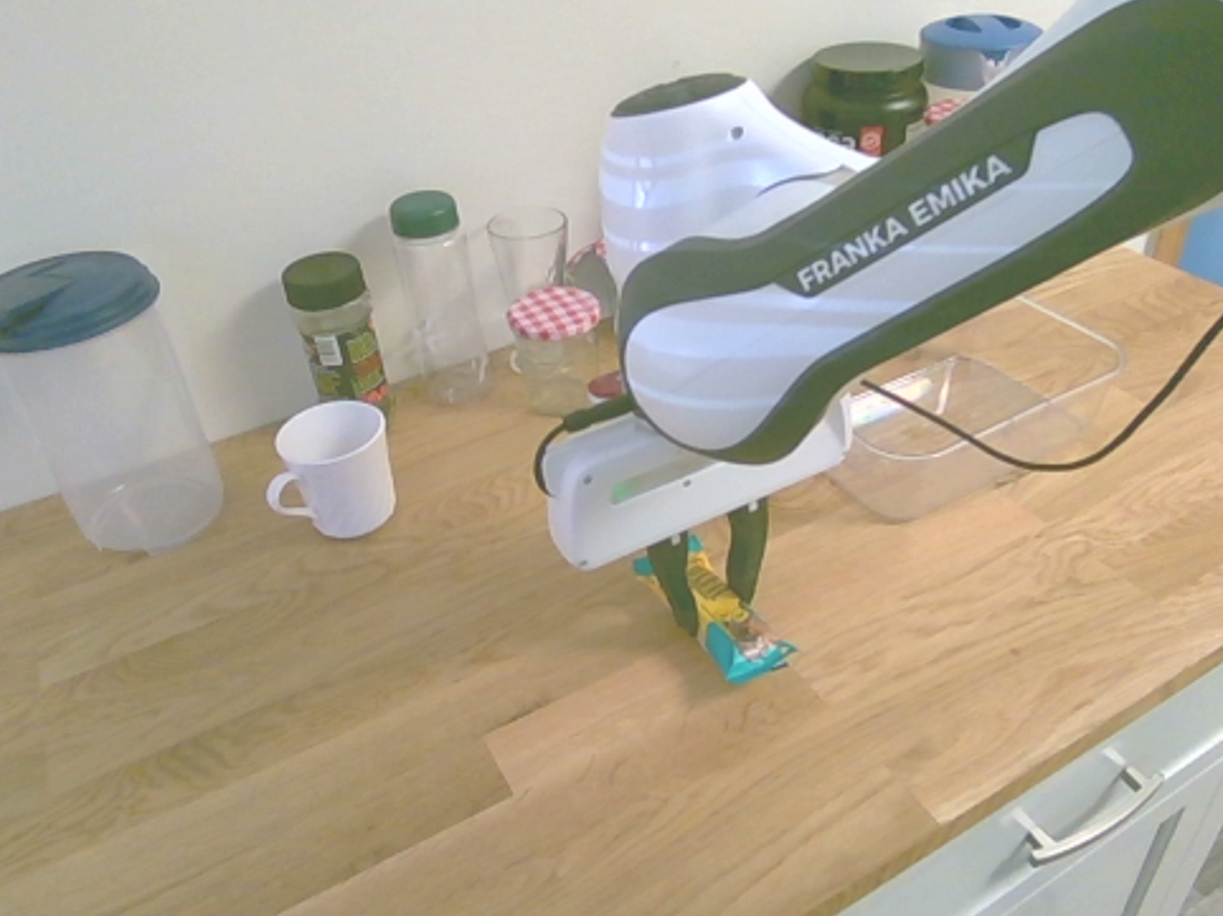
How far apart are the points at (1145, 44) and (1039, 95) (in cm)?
2.9
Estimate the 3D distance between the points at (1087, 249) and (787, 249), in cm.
9.8
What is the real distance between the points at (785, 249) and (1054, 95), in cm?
10.0
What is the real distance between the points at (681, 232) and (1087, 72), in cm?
22.3
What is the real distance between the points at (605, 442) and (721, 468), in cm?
7.9
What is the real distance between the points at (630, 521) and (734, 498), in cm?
7.1
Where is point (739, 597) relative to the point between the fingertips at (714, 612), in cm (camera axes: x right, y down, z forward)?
1.7, -1.1, -0.4
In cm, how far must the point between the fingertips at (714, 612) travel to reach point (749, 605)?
2.5
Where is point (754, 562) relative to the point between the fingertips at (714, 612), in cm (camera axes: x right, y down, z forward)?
2.5, -3.7, -2.2
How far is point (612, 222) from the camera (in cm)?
50.0
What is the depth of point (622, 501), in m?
0.568
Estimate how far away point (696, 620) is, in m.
0.655
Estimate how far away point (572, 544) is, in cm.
56.7
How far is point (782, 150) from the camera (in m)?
0.454
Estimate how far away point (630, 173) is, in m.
0.476
